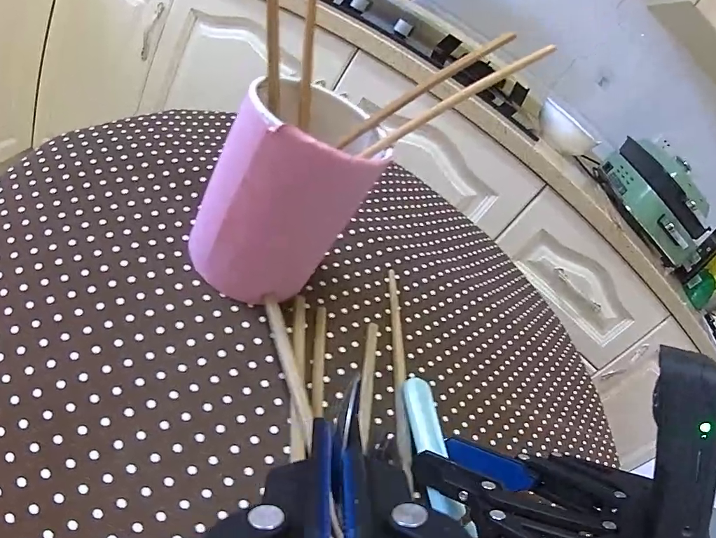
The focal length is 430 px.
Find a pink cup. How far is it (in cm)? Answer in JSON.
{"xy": [281, 196], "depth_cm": 19.3}
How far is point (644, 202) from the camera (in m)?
0.727
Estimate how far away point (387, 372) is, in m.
0.271
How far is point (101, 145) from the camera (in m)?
0.268
